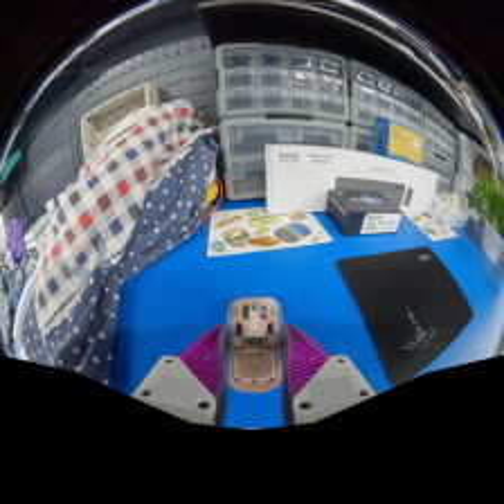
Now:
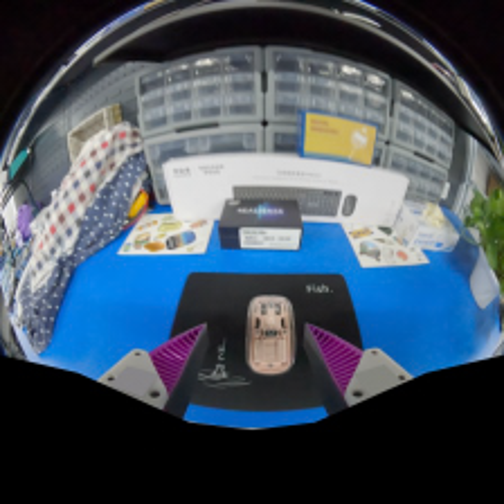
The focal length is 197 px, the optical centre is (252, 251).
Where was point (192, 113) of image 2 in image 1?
[284, 101]
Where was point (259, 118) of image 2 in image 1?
[346, 119]
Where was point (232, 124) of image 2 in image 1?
[323, 120]
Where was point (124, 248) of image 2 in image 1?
[214, 247]
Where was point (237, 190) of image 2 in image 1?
[339, 181]
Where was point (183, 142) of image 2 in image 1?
[274, 130]
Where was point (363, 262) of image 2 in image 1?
[431, 237]
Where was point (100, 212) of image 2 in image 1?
[168, 199]
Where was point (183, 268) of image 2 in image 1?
[324, 258]
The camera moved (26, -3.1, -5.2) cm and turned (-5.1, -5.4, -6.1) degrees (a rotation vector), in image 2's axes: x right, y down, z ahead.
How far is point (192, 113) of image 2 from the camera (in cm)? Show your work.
Match in image 1: (284, 101)
Lens distortion: too large to triangulate
Depth by eye ≈ 33.1 cm
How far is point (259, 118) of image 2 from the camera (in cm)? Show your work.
Match in image 1: (346, 119)
Lens distortion: too large to triangulate
Depth by eye ≈ 33.4 cm
